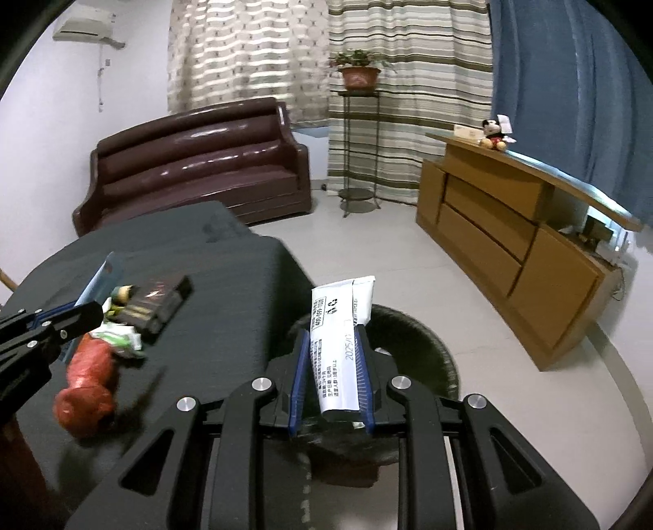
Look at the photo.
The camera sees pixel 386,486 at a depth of 410 millimetres.
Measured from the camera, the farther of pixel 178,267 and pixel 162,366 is pixel 178,267.
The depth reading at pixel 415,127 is 1593 millimetres.
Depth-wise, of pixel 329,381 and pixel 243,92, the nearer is pixel 329,381.
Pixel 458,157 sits 1022 millimetres from the camera.
